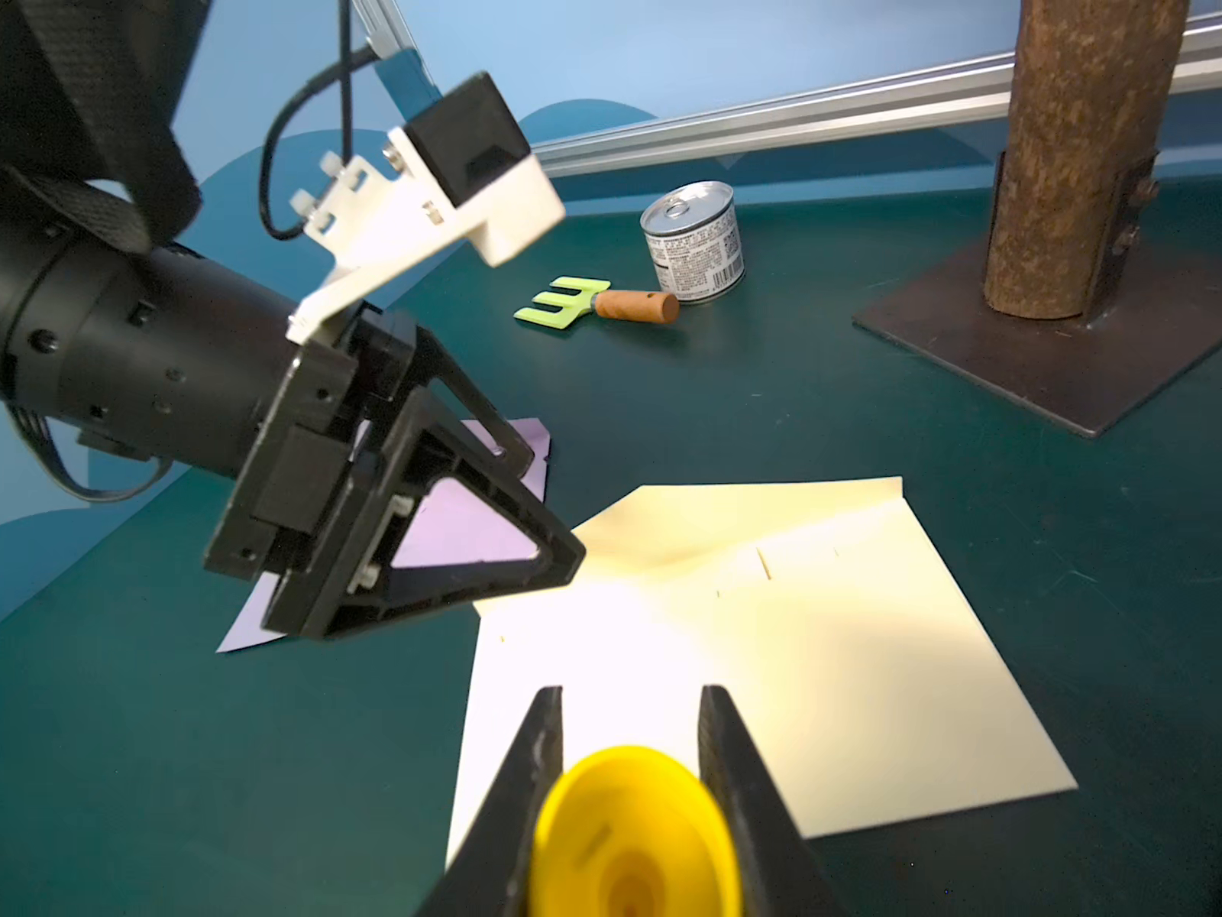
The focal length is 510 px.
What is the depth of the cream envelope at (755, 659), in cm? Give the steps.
Real span ~ 23.1 cm
Endpoints: (472, 678), (991, 644)
Apparent span = sqrt((991 - 472)**2 + (678 - 644)**2) = 520 px
Distance = focal length * real span / apparent span = 510 * 23.1 / 520 = 22.7 cm
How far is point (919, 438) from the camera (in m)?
0.274
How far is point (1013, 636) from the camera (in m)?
0.198
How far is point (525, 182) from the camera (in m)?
0.160
